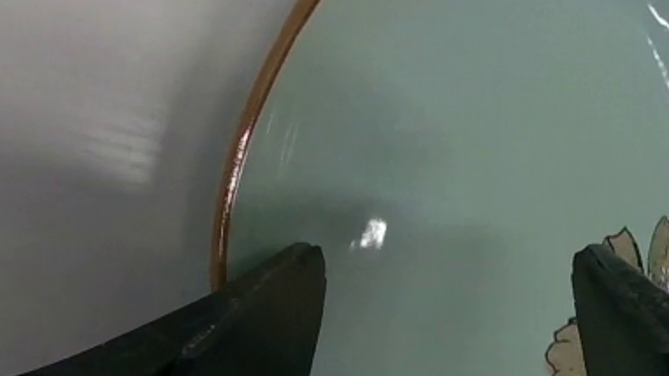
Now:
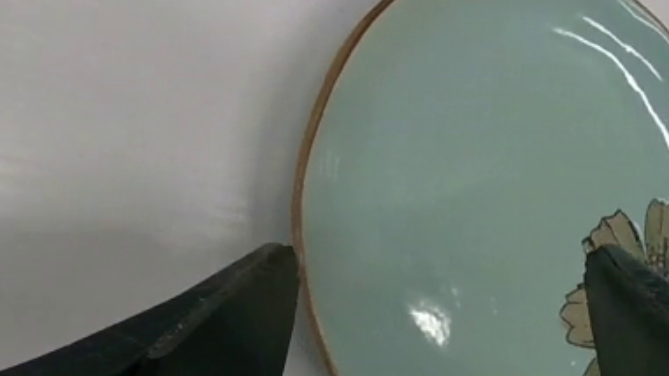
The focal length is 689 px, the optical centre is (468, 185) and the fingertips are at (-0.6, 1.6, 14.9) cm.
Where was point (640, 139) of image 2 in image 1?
[659, 144]
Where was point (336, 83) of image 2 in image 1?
[307, 20]
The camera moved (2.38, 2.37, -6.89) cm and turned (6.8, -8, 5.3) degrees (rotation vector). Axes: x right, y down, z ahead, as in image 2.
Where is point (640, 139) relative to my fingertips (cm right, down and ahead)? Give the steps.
Match in image 1: (659, 144)
Lens distortion: small
Without the rotation = (659, 144) rotated by (-6.8, 8, -5.3) degrees = (766, 203)
Parallax in x = 766 − 640 = 126 px
Pixels from centre = 766 − 468 = 298 px
Depth = (focal length × move right − pixels from centre × move ahead) ÷ parallax = (689 × 2.38 − 298 × (-6.89)) ÷ 126 = (1639.82 − (-2053.22)) ÷ 126 = 3693.04 ÷ 126 = 29.3 cm
Right of the camera = (x − centre x) × depth ÷ focal length = (640 − 468) × 29.3 ÷ 689 = 7.3 cm
Down from the camera = (y − centre y) × depth ÷ focal length = (139 − 185) × 29.3 ÷ 689 = -2.0 cm
Offset = (right, down, depth) − fingertips = (7.3, -2.0, 29.3) − (-0.6, 1.6, 14.9) = (7.9, -3.6, 14.4) cm
Between the fingers? no
